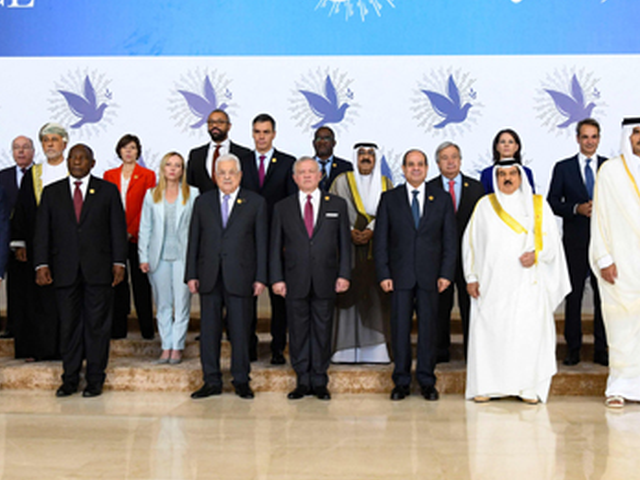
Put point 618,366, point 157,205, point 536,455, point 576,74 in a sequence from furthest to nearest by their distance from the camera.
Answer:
point 576,74
point 157,205
point 618,366
point 536,455

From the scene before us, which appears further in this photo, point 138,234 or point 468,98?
point 468,98

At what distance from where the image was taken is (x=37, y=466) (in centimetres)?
380

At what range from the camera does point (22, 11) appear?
25.4 feet

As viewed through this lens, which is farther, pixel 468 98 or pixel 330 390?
pixel 468 98

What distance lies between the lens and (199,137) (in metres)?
7.55

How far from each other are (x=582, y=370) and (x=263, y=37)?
382 centimetres

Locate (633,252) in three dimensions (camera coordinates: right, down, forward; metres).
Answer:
(1.73, 0.07, 4.86)

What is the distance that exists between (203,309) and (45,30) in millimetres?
3609

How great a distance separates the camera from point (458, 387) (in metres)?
5.24

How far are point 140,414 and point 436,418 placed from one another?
4.96 ft

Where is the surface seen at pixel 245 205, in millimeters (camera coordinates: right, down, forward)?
(-408, -195, 5164)

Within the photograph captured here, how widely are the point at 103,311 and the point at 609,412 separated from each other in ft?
9.42

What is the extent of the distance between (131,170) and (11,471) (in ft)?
9.28

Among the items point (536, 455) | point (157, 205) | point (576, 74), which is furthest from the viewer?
point (576, 74)

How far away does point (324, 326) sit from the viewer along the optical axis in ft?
16.8

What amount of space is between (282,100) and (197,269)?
2551 mm

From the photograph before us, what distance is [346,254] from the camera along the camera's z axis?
512 cm

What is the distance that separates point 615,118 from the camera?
23.0 feet

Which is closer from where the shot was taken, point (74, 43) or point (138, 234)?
point (138, 234)

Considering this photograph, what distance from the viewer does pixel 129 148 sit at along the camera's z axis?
6.14 metres

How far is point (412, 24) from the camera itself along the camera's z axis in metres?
7.28

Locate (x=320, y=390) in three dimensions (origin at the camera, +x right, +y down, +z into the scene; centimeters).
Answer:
(1, 84, 513)
